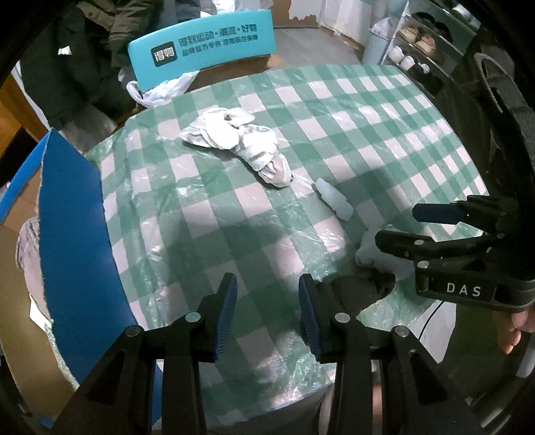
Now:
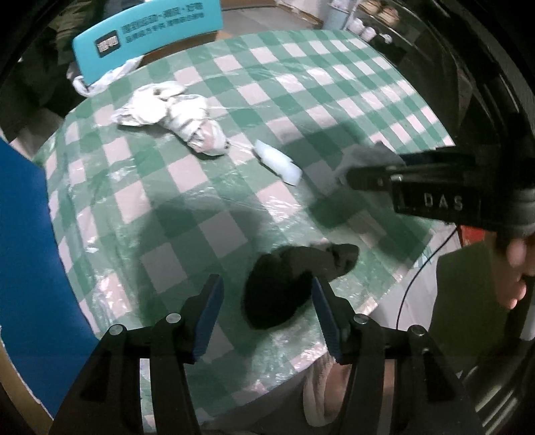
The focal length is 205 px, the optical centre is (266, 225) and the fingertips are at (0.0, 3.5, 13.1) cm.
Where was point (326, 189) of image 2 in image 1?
[372, 227]
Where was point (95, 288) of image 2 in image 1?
[155, 293]
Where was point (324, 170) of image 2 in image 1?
[372, 209]
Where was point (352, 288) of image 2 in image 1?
[385, 314]
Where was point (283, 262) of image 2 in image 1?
[333, 289]
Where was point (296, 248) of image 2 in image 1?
[344, 277]
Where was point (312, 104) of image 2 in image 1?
[363, 144]
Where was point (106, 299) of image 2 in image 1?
[166, 305]
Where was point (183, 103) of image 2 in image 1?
[255, 134]
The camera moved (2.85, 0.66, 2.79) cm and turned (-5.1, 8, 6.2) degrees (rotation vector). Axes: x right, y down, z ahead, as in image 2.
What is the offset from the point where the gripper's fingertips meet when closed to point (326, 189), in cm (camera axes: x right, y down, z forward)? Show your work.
Match in image 1: (372, 227)
Lens distortion: too large to triangulate
Estimated depth ~ 20.1 cm
Right of the camera ~ 6.1 cm
Down from the camera ~ -3.7 cm
From the fingertips = (right, down, depth) - fingertips = (6.1, -3.7, 20.1) - (0.0, 3.5, 13.1) = (6.1, -7.2, 7.0) cm
Would closing now pinch that exact spot? no
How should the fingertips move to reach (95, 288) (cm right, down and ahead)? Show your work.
Match in image 1: (155, 293)
Lens distortion: too large to triangulate
Estimated depth ~ 12.6 cm
Right of the camera ~ -14.8 cm
Down from the camera ~ 5.5 cm
From the fingertips = (right, down, depth) - fingertips = (-14.8, 5.5, 12.6) - (0.0, 3.5, 13.1) = (-14.8, 2.0, -0.5) cm
Would closing now pinch that exact spot? no
